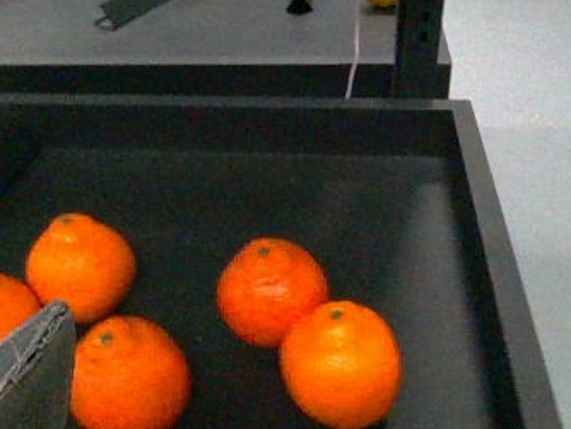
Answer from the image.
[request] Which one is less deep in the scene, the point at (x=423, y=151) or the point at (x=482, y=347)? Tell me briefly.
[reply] Should be the point at (x=482, y=347).
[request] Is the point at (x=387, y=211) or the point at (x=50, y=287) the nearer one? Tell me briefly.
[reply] Going with the point at (x=50, y=287).
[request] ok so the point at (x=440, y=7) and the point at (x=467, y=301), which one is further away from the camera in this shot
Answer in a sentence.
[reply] The point at (x=440, y=7) is more distant.
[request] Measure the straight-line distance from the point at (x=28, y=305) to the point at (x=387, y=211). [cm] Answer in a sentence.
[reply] They're about 40.0 cm apart.
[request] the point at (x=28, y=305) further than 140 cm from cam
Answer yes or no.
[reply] No
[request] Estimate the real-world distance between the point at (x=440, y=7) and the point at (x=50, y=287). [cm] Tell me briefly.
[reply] Around 54.7 cm.
